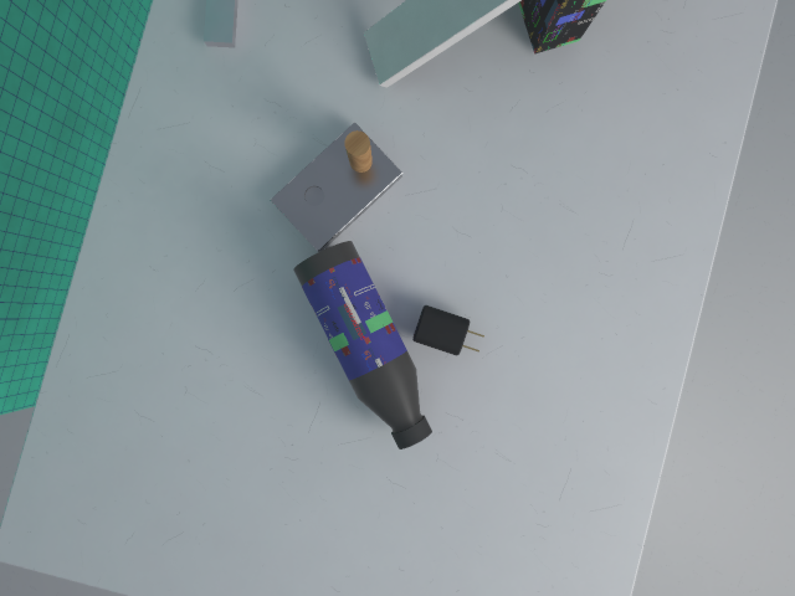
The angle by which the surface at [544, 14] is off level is 90°.
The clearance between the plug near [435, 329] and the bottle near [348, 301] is 0.4 inches.
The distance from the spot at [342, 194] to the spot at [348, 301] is 3.9 inches.
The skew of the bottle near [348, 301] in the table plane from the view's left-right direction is 63°.
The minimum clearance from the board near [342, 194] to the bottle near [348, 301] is 0.3 inches.
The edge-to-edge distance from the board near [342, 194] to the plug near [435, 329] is 3.6 inches.
